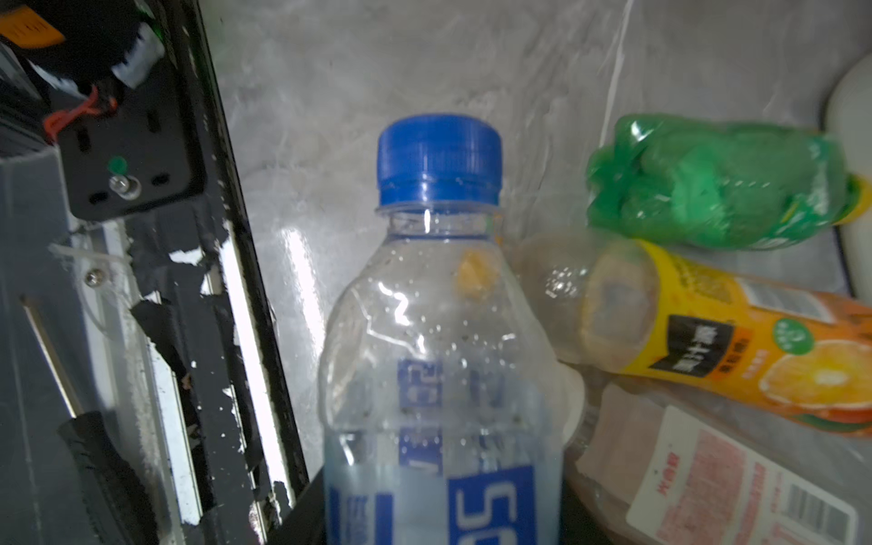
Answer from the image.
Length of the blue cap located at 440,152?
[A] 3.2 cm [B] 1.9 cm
[A] 3.2 cm
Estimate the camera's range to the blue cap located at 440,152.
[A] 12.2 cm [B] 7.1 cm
[B] 7.1 cm
